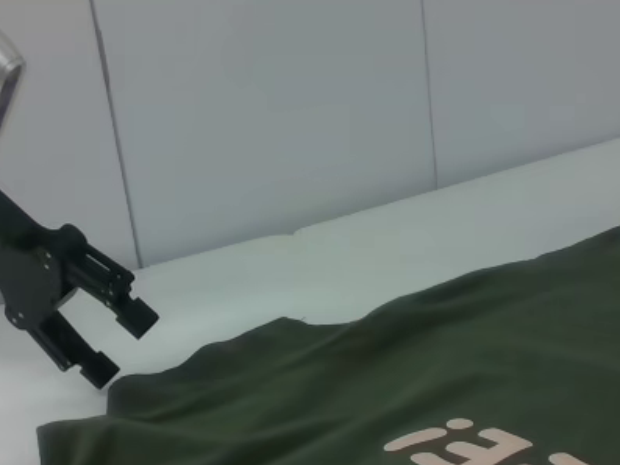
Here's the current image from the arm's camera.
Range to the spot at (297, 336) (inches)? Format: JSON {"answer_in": 25.5}
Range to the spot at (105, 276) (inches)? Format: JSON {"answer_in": 21.6}
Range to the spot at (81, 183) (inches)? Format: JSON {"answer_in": 36.1}
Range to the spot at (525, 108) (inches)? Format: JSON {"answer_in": 47.0}
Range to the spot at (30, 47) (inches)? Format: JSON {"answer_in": 34.5}
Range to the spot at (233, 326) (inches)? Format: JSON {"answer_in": 28.2}
